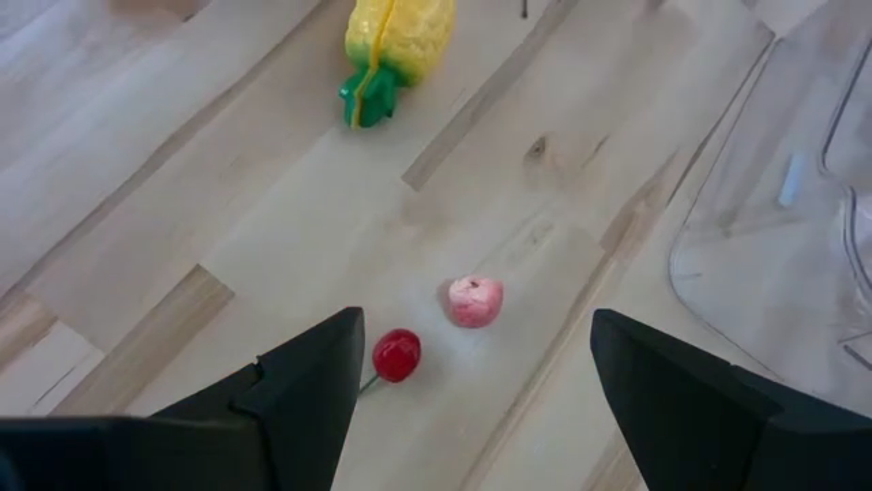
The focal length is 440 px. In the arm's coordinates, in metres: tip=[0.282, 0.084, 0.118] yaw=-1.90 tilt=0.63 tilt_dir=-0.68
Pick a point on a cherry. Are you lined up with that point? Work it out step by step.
Cherry: pixel (397, 355)
Going straight down, the gripper lands at: (409, 341)
Offset right in the image ≈ -0.006 m
Offset up in the image ≈ -0.006 m
Image right, in the arm's axes = (cos(yaw), sin(yaw)) = (cos(-1.90), sin(-1.90)) = (-0.323, -0.946)
Image up, in the arm's axes = (-sin(yaw), cos(yaw)) = (0.946, -0.323)
Move = offset right * image right + offset up * image up = -0.006 * (-0.323, -0.946) + (-0.006) * (0.946, -0.323) = (-0.004, 0.008) m
Target = tip + move = (0.282, 0.084) + (-0.004, 0.008) = (0.278, 0.092) m
Distance to move = sqrt((-0.004)^2 + 0.008^2) = 0.009 m
Lined up (within 0.02 m)? 0.009 < 0.02, so yes
